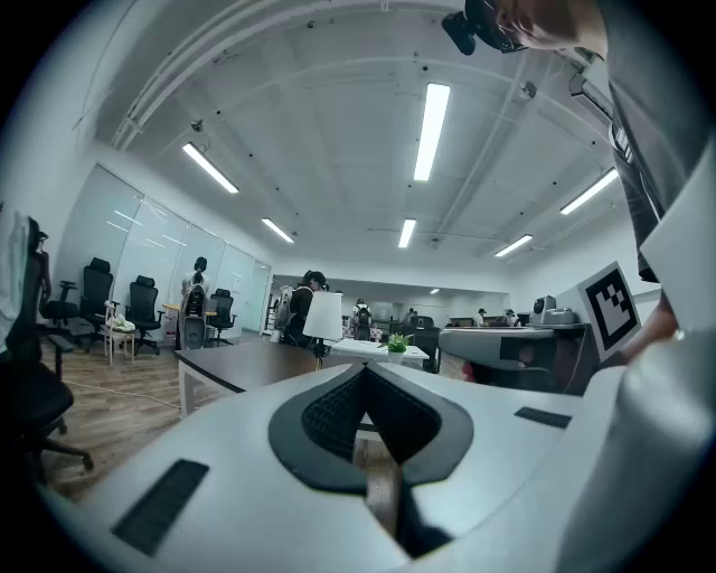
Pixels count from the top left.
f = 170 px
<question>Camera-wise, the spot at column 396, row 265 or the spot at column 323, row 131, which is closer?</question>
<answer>The spot at column 323, row 131</answer>
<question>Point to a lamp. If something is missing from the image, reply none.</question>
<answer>column 322, row 318</answer>
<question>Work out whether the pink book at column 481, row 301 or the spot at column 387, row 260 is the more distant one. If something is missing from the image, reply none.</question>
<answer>none</answer>
